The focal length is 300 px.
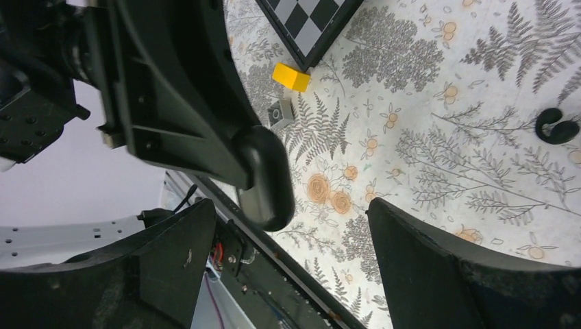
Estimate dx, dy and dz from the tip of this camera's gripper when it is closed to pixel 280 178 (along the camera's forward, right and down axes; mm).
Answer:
(20, -6, -12)

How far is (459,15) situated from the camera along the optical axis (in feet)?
0.880

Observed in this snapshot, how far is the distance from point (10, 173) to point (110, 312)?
744mm

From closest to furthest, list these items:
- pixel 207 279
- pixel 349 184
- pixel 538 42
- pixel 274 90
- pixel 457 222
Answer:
pixel 538 42 < pixel 457 222 < pixel 349 184 < pixel 274 90 < pixel 207 279

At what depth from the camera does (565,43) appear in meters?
0.216

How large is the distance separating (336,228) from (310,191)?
0.063 meters

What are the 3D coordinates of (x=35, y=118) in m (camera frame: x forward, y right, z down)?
(0.221, -0.194, -0.037)

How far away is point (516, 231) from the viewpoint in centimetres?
23.6

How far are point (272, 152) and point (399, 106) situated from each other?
0.197 m

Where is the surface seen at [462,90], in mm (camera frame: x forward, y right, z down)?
(266, 153, -70)

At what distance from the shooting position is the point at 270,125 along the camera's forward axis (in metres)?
0.431

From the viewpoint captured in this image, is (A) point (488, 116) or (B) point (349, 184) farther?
(B) point (349, 184)

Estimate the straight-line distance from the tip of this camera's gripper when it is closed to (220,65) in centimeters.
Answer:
10.1

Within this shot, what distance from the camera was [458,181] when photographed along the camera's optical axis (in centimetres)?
26.8

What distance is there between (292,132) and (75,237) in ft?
1.106

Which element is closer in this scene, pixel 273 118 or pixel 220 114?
pixel 220 114

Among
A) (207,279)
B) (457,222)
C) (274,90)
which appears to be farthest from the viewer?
(207,279)

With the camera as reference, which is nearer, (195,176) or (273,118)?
(273,118)

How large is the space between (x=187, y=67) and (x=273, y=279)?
0.359m

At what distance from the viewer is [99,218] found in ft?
2.416

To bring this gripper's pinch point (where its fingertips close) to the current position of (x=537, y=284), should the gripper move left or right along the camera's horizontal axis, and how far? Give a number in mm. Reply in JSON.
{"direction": "right", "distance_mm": 40}

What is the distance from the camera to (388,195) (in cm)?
31.9

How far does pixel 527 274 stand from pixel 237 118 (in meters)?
0.168

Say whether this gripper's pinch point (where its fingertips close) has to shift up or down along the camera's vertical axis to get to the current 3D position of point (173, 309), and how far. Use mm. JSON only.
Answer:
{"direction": "down", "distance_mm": 29}

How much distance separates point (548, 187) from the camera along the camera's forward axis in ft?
0.728

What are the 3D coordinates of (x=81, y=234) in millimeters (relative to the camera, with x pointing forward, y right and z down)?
(416, -300, 95)

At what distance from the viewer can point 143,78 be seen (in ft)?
0.555
